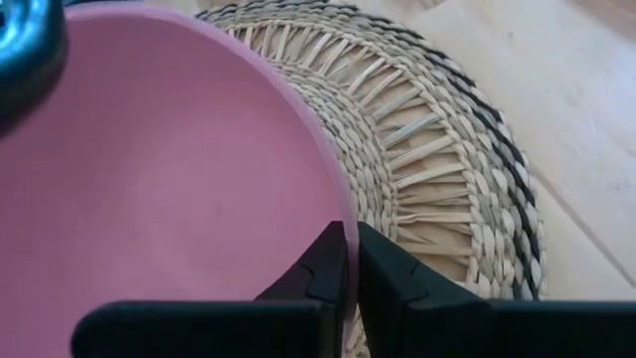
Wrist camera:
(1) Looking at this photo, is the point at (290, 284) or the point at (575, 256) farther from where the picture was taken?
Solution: The point at (575, 256), I'd say.
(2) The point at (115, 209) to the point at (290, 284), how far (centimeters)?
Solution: Just about 11.1 cm.
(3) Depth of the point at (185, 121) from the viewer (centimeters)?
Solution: Close to 12.7 cm.
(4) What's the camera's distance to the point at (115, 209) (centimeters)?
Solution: Approximately 13.8 cm.
